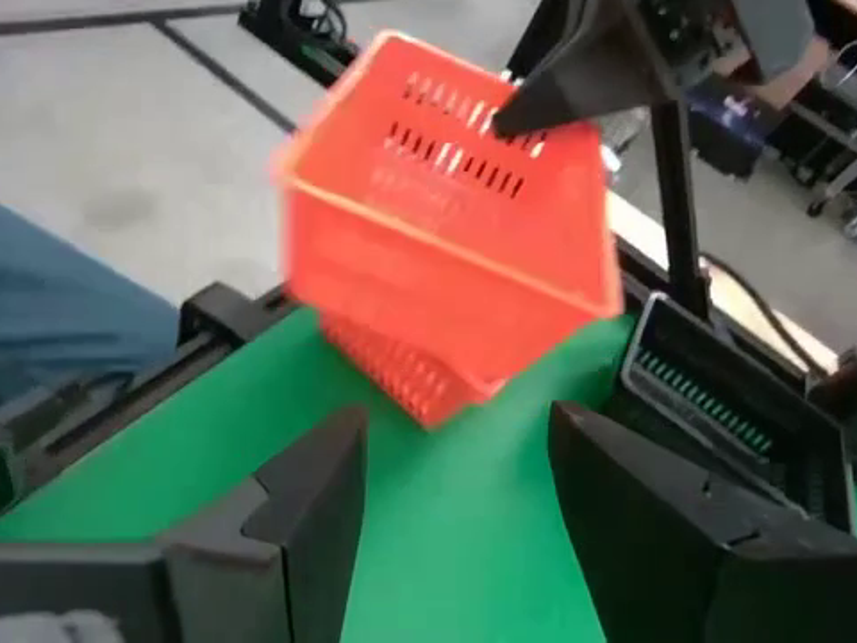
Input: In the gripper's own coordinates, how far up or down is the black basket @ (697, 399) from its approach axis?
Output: 0.136 m down
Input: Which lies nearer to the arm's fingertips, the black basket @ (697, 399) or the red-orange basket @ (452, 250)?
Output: red-orange basket
